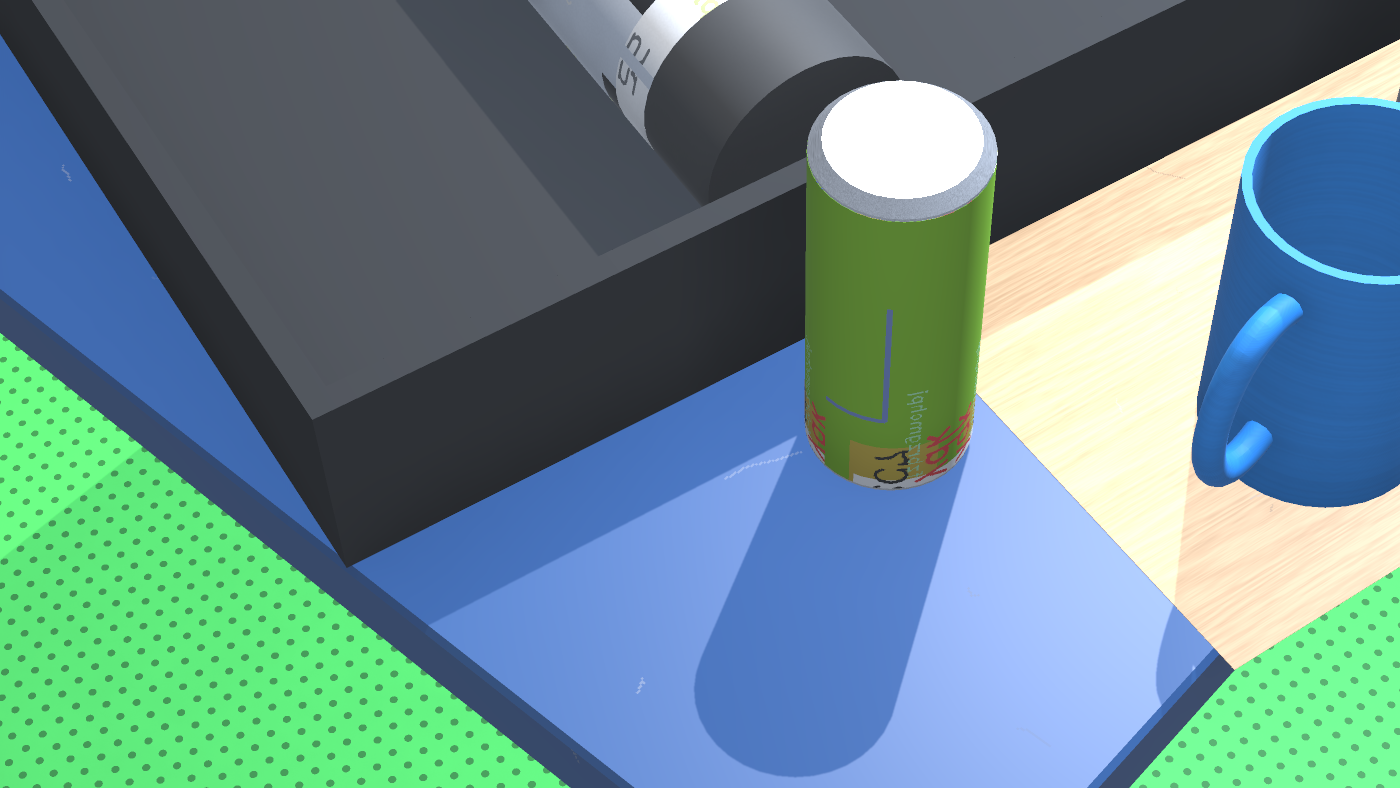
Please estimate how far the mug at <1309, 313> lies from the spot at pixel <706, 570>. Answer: 196 millimeters
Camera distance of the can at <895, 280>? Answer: 743 millimeters
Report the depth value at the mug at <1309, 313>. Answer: 752 millimeters
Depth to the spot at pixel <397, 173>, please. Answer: 911 millimeters
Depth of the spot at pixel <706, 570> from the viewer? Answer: 810 millimeters
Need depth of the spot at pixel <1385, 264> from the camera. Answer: 823 millimeters
